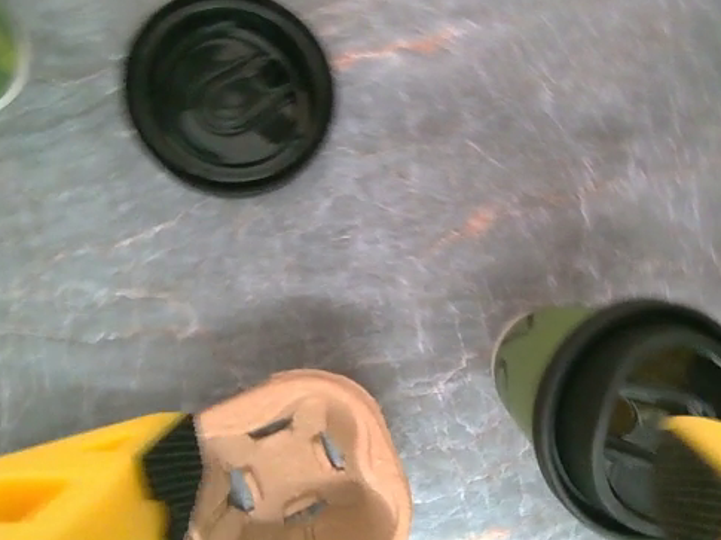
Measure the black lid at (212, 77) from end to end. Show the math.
Physical size ≈ 8.8 cm
Endpoints: (145, 24), (311, 156)
Apparent size = √((311 − 145)² + (156 − 24)²) = 212 px
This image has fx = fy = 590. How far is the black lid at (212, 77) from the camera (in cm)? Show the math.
Depth = focal length × physical size ÷ apparent size = 590 × 8.8 ÷ 212 = 24.5 cm
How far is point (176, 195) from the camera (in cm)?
29.2
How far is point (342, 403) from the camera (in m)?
0.26
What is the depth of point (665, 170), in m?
0.34
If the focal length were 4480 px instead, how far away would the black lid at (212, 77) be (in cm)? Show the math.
Depth = focal length × physical size ÷ apparent size = 4480 × 8.8 ÷ 212 = 186.0 cm
